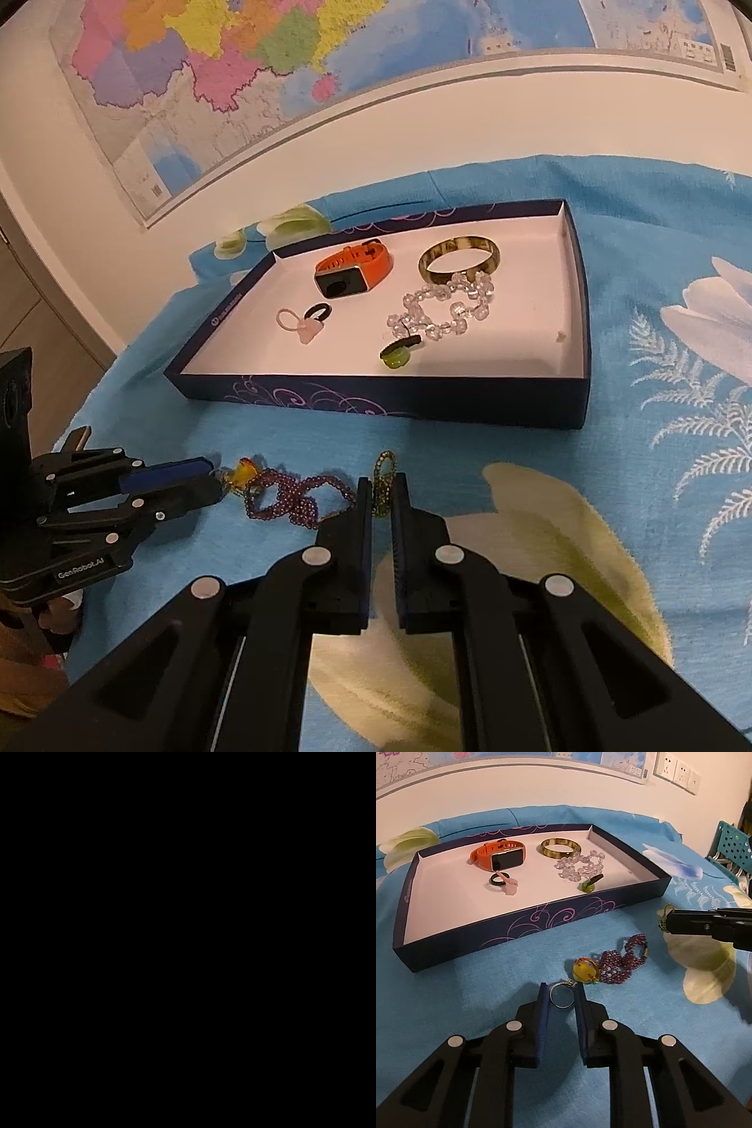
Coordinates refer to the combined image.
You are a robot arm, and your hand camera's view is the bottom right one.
**Question:** How far is the point at [547, 775] to the yellow charm at [584, 971]?
**Answer:** About 373 mm apart.

**Question:** Is the blue cloth at [401, 1004] more in the foreground than the box at [411, 900]? Yes or no?
**Answer:** yes

**Question:** Camera distance of the point at [653, 858]?
**Answer:** That's 317 mm.

**Question:** What's the straight distance from the box at [411, 900] over to the orange watch at [499, 856]?
**Answer:** Around 114 mm, point to point.

